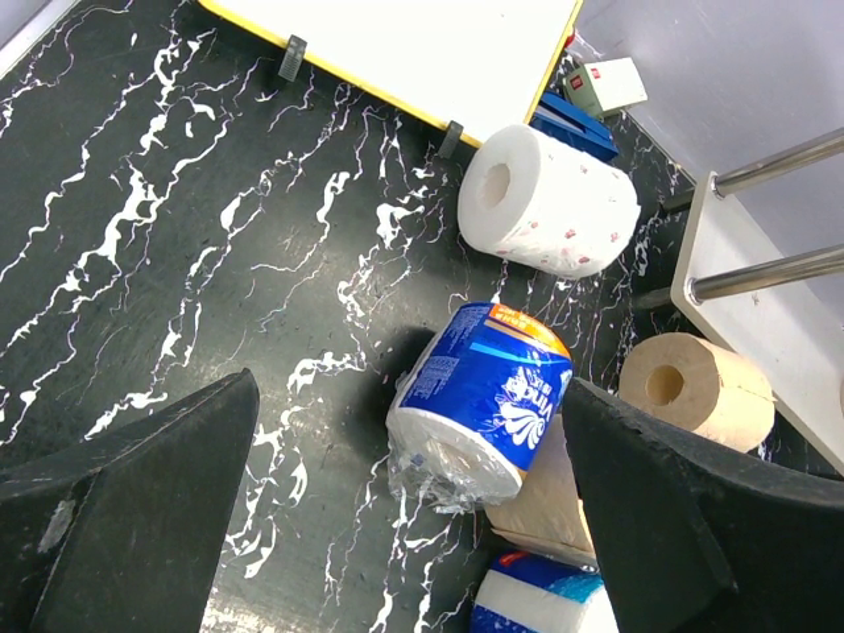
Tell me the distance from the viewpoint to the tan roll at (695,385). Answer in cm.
Looks like 47.8 centimetres.
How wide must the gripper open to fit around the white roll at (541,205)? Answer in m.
Roughly 0.100 metres.
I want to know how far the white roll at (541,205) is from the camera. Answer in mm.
Roughly 396 millimetres from the viewpoint.
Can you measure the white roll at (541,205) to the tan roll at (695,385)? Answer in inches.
I'd say 9.3 inches.
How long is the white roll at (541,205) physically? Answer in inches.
I'd put the white roll at (541,205) at 6.0 inches.
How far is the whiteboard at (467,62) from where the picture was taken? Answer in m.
I'd estimate 0.435 metres.
